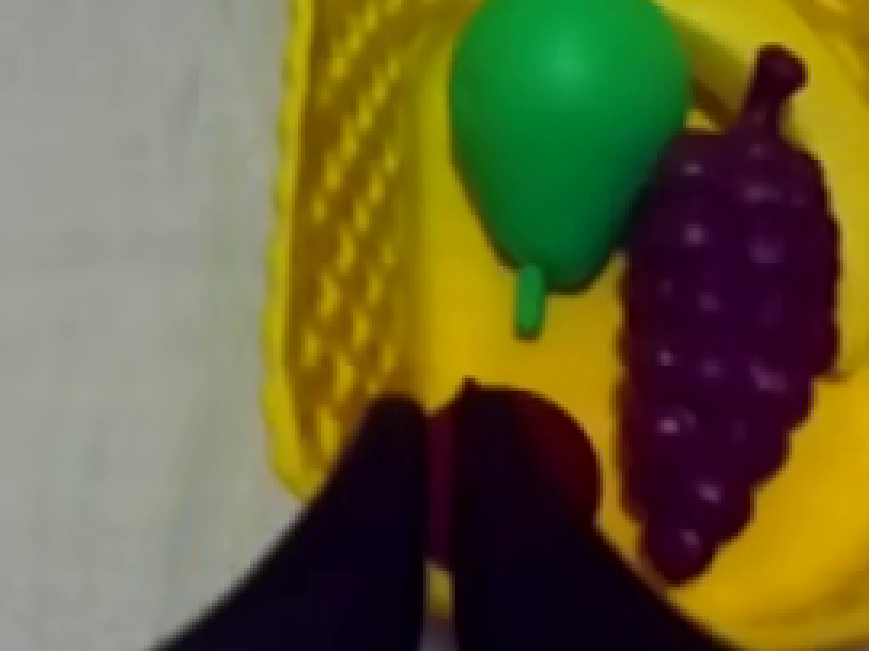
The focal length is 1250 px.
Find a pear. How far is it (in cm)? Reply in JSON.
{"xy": [559, 123], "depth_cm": 30.6}
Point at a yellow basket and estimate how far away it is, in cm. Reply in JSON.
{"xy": [370, 27], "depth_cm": 31.5}
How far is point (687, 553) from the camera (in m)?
0.28
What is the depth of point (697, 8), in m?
0.34
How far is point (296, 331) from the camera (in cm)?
22.6
